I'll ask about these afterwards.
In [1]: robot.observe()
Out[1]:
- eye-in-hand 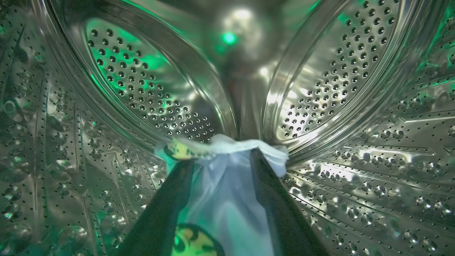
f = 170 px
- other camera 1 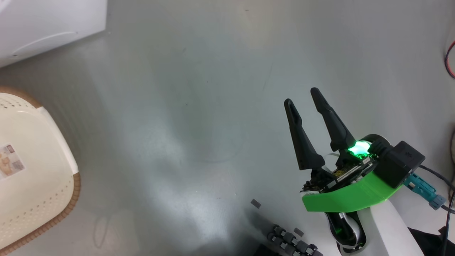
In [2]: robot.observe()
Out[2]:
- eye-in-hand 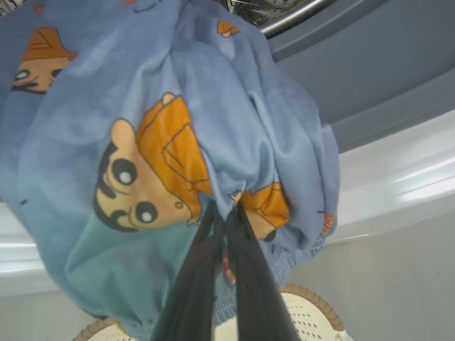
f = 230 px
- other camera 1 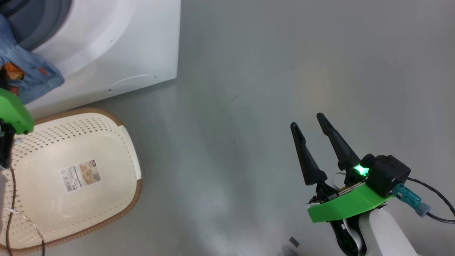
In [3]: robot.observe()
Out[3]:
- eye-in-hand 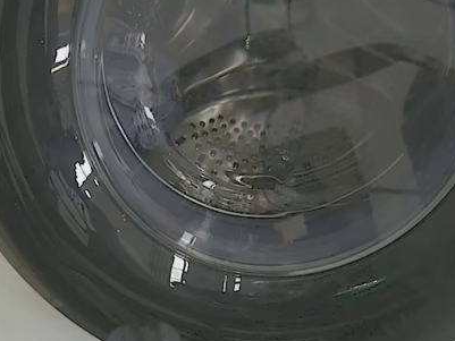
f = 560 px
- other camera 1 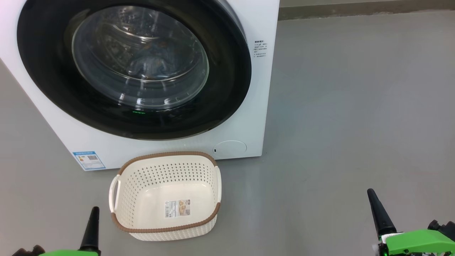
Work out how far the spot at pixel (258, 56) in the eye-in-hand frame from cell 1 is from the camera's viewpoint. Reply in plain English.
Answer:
About 0.211 meters.
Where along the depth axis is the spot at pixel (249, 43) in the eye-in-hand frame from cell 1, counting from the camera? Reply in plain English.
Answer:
About 0.201 meters.
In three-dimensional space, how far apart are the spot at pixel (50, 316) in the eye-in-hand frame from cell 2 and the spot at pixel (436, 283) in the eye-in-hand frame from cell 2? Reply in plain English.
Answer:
They're about 0.581 meters apart.
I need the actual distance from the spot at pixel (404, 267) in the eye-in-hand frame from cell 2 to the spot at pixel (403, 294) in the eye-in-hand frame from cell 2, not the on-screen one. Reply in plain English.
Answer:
The distance is about 0.041 meters.
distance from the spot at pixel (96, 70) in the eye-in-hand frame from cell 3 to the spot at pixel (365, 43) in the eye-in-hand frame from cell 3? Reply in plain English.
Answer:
Looks like 0.189 meters.
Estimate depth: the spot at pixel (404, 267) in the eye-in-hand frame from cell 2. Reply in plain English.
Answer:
Depth: 0.358 meters.
